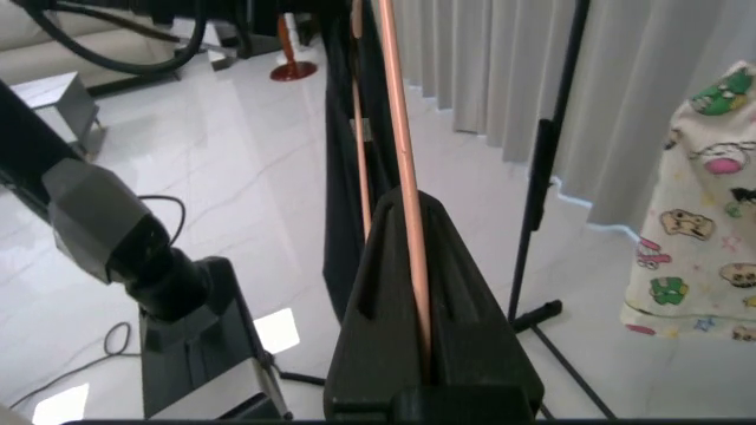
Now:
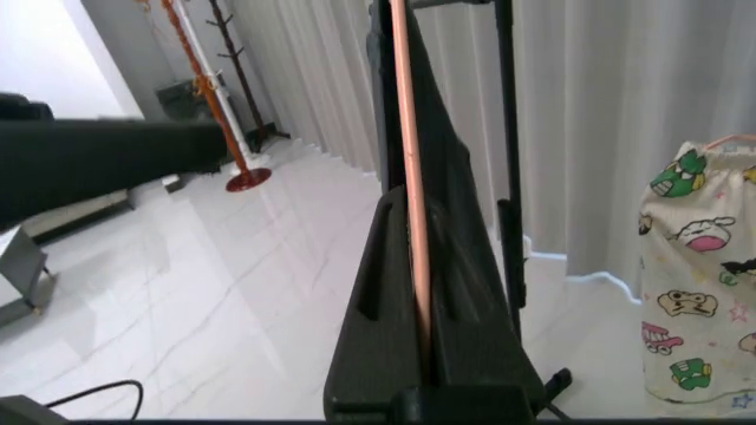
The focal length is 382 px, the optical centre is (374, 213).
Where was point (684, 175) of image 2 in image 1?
[726, 93]
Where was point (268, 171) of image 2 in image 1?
[314, 67]
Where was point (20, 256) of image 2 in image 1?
[76, 103]
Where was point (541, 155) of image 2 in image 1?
[596, 95]
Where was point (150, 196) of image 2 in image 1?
[196, 70]
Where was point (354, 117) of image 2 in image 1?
[412, 24]
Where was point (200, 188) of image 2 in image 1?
[244, 71]
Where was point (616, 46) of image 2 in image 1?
out of view
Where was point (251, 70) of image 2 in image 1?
out of view
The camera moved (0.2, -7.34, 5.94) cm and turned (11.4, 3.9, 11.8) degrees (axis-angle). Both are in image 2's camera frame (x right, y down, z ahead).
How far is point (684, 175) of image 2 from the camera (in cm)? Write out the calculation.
In image 1: (726, 93)
Lens distortion: too large to triangulate
Depth ~ 37.0 cm
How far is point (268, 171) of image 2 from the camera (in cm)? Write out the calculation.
In image 1: (314, 67)
Lens distortion: small
With the camera's turn undone = (314, 67) rotated by (-11.4, -3.9, -11.8) degrees = (271, 164)
Shift in y = 164 - 171 = -7 px, too small to triangulate
Depth ~ 316.9 cm
